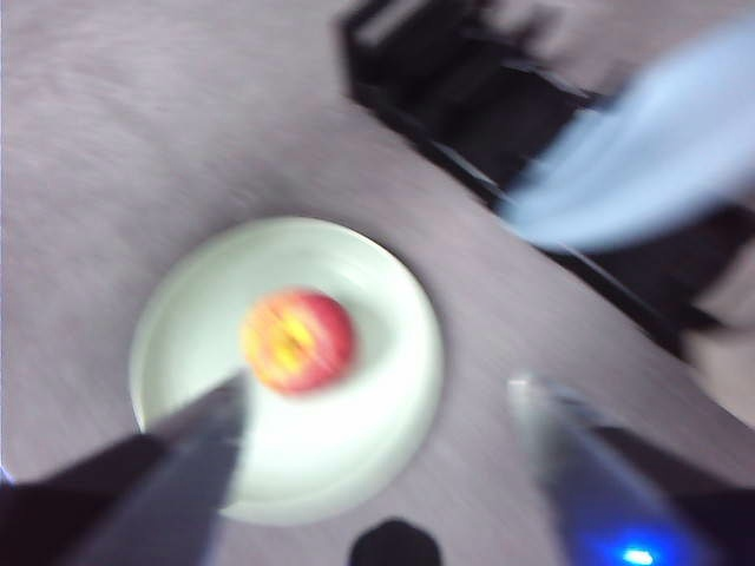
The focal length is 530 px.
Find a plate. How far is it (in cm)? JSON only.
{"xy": [321, 451], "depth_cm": 35.2}
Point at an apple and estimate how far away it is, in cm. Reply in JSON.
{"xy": [297, 330], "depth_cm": 32.9}
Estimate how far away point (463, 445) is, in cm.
35.6
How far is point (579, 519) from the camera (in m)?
0.101
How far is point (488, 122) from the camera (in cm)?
40.3
